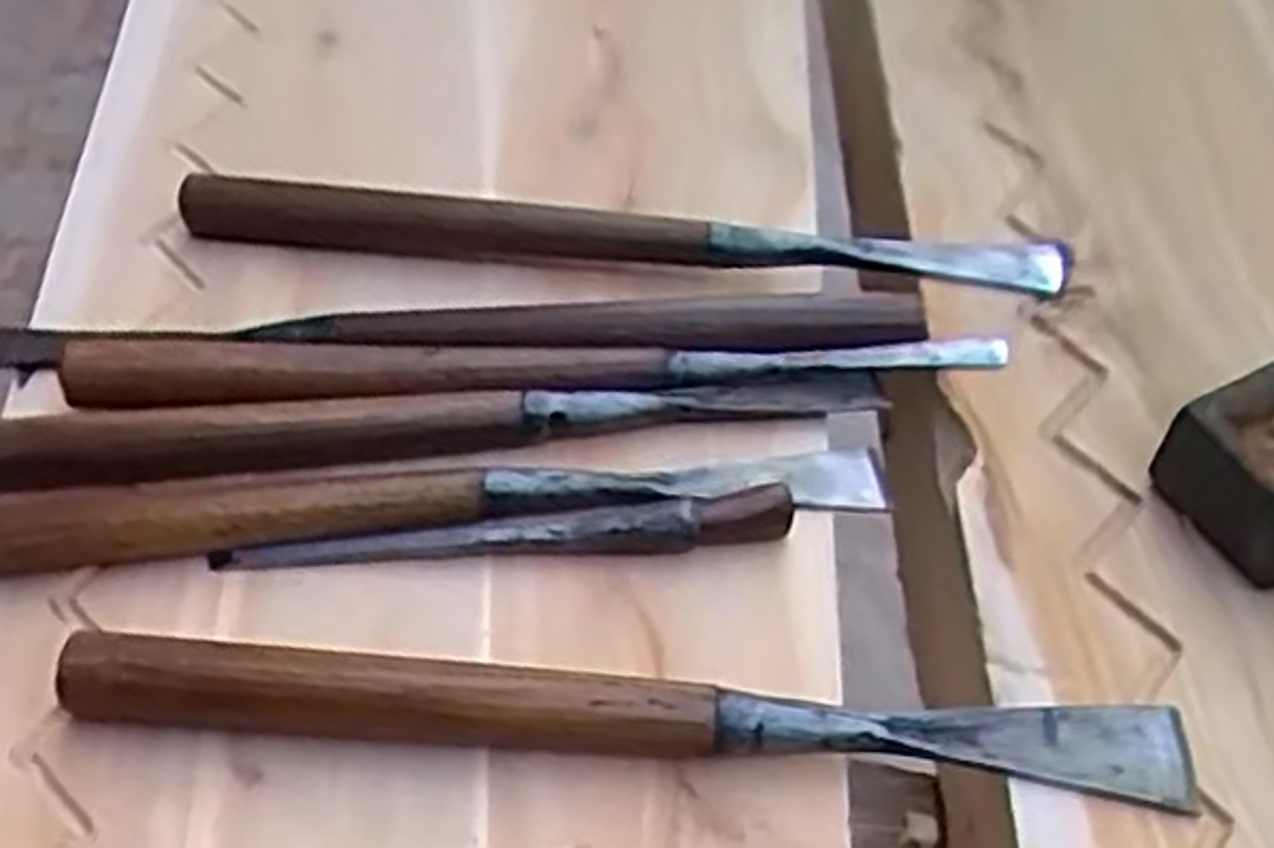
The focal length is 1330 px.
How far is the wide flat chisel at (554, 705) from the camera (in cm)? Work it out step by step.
Edge pixels: (55, 683), (1194, 758)
Actual size ≈ 25.7 cm
Size in pixels = sqrt((1194 - 55)^2 + (758 - 683)^2) = 1141 px
Distance = focal length * actual size / size in pixels = 1330 * 25.7 / 1141 = 30.0 cm
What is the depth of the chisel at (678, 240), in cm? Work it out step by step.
Edge pixels: (178, 201), (1067, 279)
Actual size ≈ 26.7 cm
Size in pixels = sqrt((1067 - 178)^2 + (279 - 201)^2) = 892 px
Distance = focal length * actual size / size in pixels = 1330 * 26.7 / 892 = 39.8 cm
